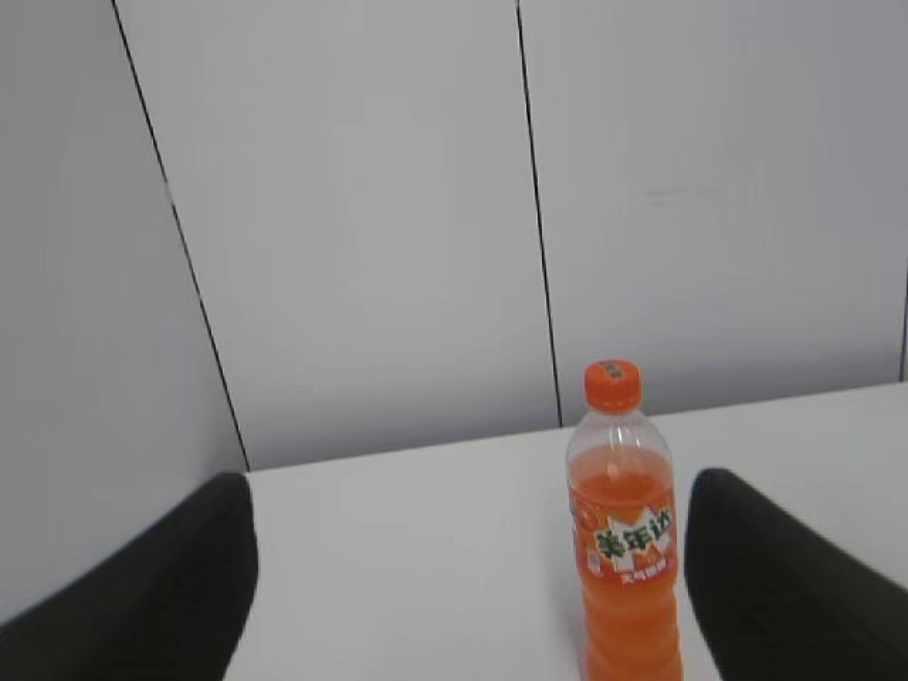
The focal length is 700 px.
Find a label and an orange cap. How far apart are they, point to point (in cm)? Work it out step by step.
Label: at (626, 546), depth ~ 38.7 cm
Orange cap: at (613, 382), depth ~ 37.3 cm
Offset across the image ~ 9.2 cm
Depth offset = 38.7 - 37.3 = 1.4 cm
Distance = sqrt(offset across the image**2 + depth offset**2) = sqrt(9.2**2 + 1.4**2) = 9.3 cm
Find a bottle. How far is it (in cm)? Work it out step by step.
Pixel: (619, 460)
Edge pixels: (574, 525), (674, 518)
Size in the image = sqrt((674 - 574)**2 + (525 - 518)**2) = 100 px
Physical size ~ 5.6 cm
Distance = focal length * physical size / size in the image = 700 * 5.6 / 100 = 39.2 cm
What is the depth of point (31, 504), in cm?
52.0
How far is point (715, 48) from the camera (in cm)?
70.8
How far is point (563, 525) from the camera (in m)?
0.616
